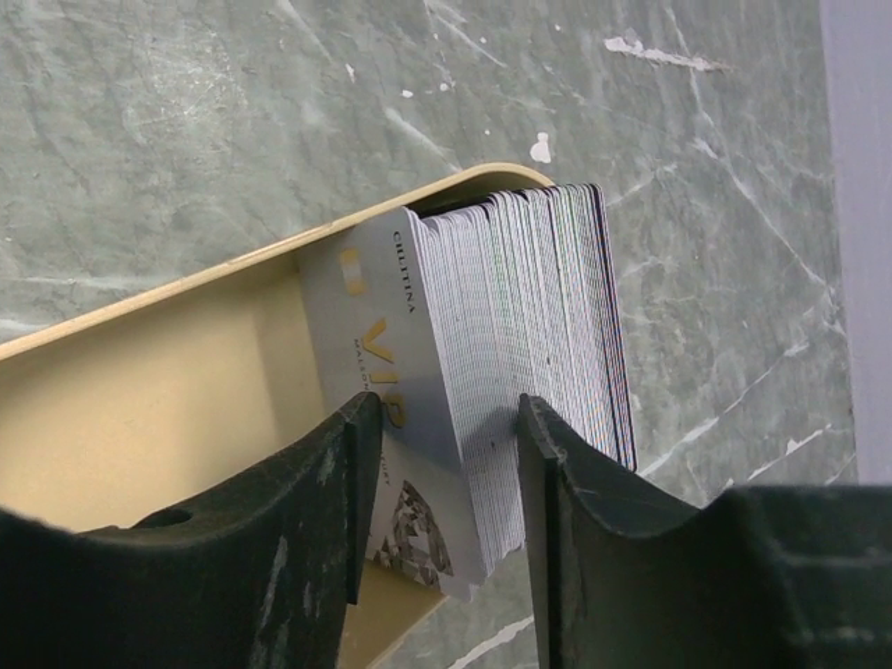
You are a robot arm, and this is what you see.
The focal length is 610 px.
Relative to the jaws, the side-to-side position of the tan tray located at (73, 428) is 8.8 centimeters left.
Seen from the camera, the tan tray lies at a depth of 14.1 centimeters.
